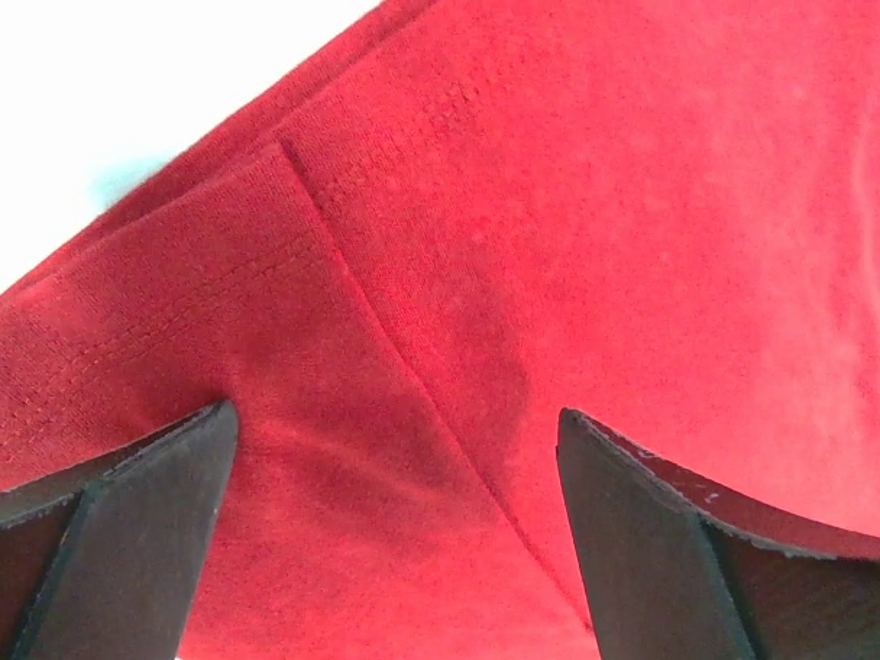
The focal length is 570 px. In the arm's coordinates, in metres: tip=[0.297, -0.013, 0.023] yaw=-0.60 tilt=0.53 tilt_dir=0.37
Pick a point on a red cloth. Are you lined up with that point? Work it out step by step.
Red cloth: at (498, 213)
Where the gripper would land: (383, 401)
Error right in the picture ≈ 0.033 m
Error up in the picture ≈ 0.049 m
Picture right, in the arm's axes = (cos(yaw), sin(yaw)) = (cos(-0.60), sin(-0.60)) = (0.825, -0.565)
Picture up, in the arm's axes = (-sin(yaw), cos(yaw)) = (0.565, 0.825)
Move = error right × picture right + error up × picture up = 0.033 × (0.825, -0.565) + 0.049 × (0.565, 0.825) = (0.055, 0.022) m
New position = tip + move = (0.297, -0.013) + (0.055, 0.022) = (0.352, 0.009) m
Distance to move = √(0.055² + 0.022²) = 0.059 m
Lined up (within 0.02 m)? 0.059 ≥ 0.02, so no
